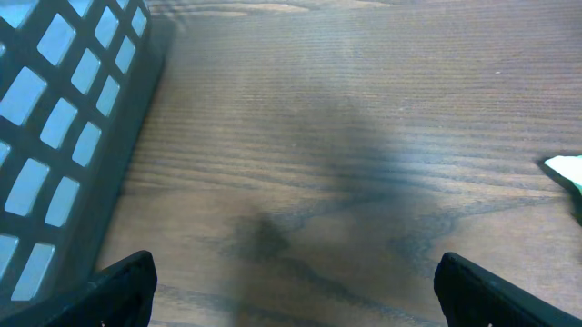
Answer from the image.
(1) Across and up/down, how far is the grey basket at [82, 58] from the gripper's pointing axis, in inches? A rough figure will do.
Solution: Left 5 in, then up 2 in
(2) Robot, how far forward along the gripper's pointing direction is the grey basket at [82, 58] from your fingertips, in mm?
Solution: 101 mm
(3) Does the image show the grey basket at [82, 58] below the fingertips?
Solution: No
